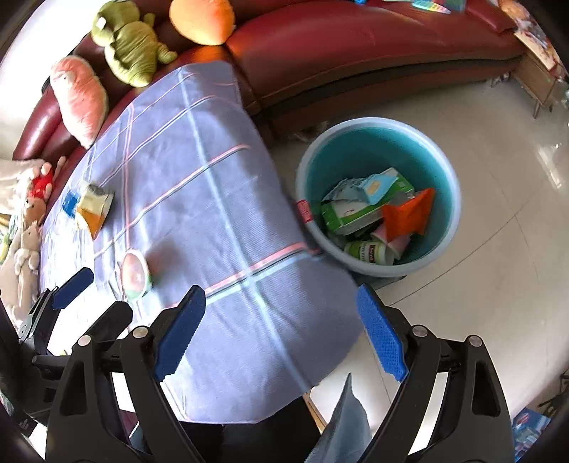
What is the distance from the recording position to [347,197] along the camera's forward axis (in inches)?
13.84

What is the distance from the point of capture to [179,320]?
0.080 meters

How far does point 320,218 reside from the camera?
0.389 meters

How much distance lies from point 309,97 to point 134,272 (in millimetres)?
614

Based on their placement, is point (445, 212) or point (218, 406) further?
point (445, 212)

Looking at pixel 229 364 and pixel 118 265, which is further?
pixel 118 265

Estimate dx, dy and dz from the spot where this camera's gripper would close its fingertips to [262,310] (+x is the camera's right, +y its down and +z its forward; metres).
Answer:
(-0.018, 0.037, 0.060)

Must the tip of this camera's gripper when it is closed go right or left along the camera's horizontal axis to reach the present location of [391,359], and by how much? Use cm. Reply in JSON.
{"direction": "right", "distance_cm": 4.1}

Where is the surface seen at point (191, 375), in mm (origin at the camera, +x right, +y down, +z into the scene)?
(-99, 161, 187)

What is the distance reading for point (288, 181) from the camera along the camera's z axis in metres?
0.774

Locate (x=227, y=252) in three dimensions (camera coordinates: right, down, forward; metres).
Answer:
(-0.054, 0.023, 0.217)

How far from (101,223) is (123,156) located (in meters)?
0.161

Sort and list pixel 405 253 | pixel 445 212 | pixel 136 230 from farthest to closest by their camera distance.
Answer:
pixel 405 253 → pixel 136 230 → pixel 445 212

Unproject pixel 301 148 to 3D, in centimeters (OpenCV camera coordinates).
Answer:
(7.7, -31.3, 79.9)

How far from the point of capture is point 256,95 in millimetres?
482

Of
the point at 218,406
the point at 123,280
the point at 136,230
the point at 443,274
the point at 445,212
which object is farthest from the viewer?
the point at 443,274

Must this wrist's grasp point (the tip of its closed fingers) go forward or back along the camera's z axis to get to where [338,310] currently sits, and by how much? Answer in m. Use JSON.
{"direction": "forward", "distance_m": 0.057}

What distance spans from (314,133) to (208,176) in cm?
63.8

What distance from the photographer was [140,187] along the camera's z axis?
292mm

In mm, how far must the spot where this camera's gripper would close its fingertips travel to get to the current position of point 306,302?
63

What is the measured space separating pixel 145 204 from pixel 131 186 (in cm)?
6.9

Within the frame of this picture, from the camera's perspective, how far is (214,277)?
0.212 metres

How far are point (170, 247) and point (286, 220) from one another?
0.143 m

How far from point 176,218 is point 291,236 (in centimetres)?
14.6

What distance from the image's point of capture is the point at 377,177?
31.1cm

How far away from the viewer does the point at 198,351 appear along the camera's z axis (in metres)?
0.193

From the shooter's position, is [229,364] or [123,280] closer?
[229,364]
